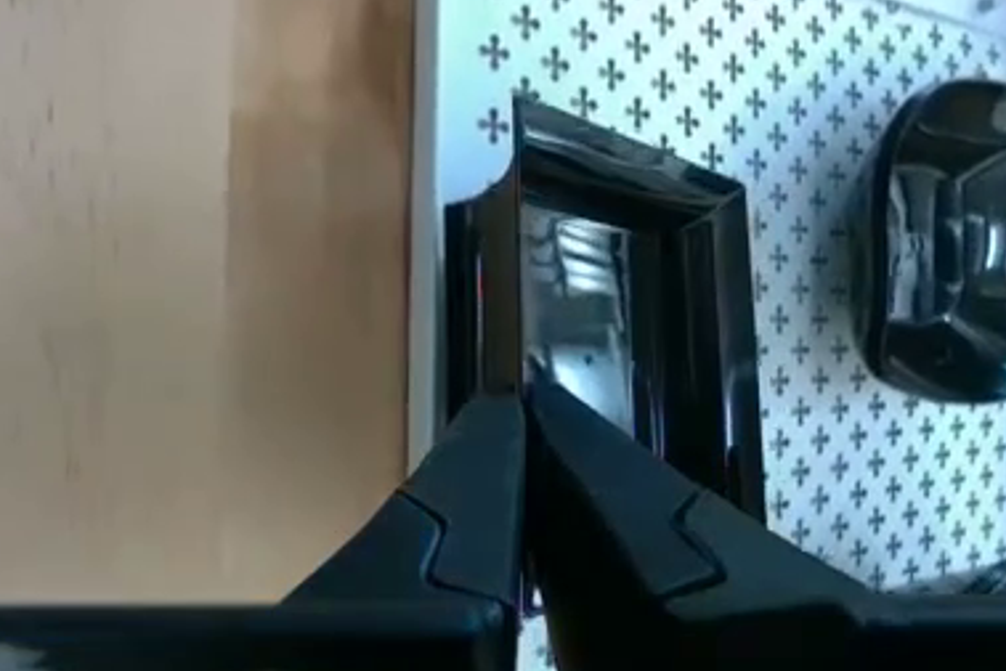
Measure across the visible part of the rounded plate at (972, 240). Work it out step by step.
Actual size: about 8.4 cm
Edge pixels: (967, 80), (967, 401)
Apparent size = 401 - 80 = 321 px
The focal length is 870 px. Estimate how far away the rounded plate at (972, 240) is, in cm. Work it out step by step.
Distance = focal length * actual size / apparent size = 870 * 8.4 / 321 = 22.8 cm
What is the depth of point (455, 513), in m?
0.071
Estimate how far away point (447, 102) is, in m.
0.178
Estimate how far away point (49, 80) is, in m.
0.144
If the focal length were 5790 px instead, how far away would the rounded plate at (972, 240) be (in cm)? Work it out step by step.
Distance = focal length * actual size / apparent size = 5790 * 8.4 / 321 = 151.5 cm
